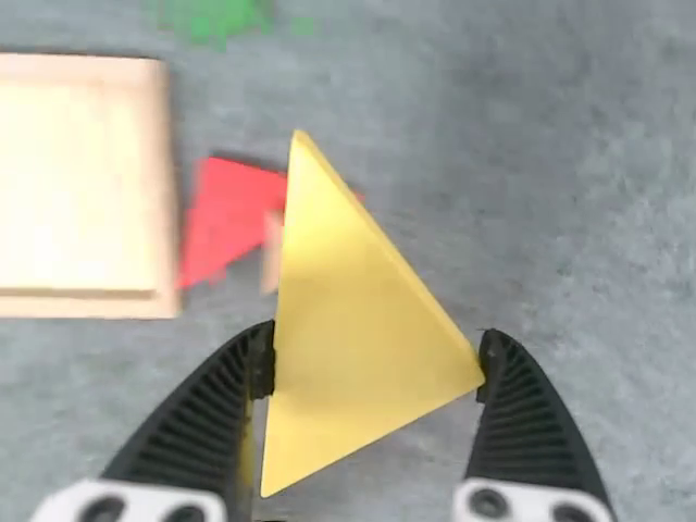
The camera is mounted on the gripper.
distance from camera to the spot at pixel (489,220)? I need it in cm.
In this image, the depth of the spot at pixel (489,220) is roughly 25.7 centimetres.
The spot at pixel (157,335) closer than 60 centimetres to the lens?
yes
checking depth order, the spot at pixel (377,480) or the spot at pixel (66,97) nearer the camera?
Comparing how far the spot at pixel (377,480) and the spot at pixel (66,97) are from the camera, the nearer is the spot at pixel (66,97).
